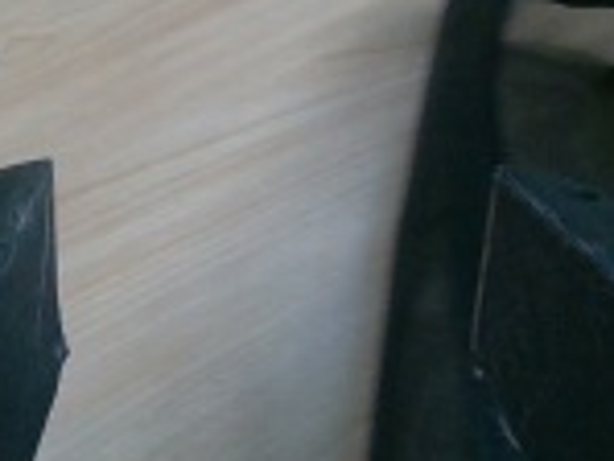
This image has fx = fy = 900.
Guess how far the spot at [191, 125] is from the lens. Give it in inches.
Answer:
10.3in
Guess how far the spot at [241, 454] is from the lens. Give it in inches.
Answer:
8.0in
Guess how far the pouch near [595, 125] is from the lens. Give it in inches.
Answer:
10.8in
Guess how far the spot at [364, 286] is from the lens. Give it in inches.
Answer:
9.3in
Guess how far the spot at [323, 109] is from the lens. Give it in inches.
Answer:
10.7in
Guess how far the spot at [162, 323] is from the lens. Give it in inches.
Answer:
8.7in
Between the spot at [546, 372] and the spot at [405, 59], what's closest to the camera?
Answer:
the spot at [546, 372]
